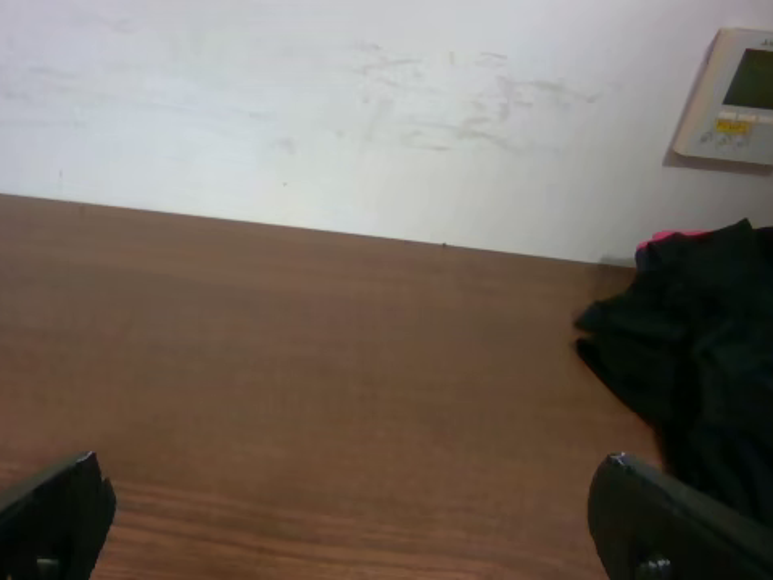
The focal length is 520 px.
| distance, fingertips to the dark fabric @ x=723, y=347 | 398 mm |
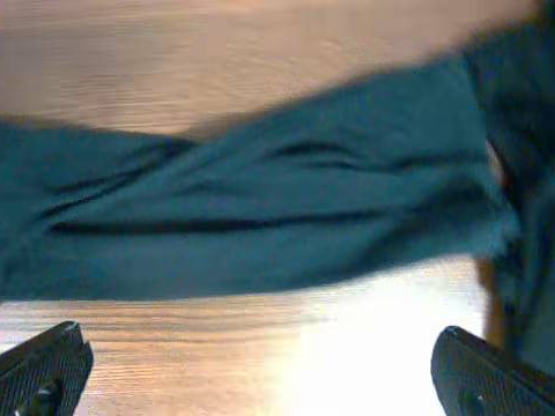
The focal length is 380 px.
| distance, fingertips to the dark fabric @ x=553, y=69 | 318 mm |
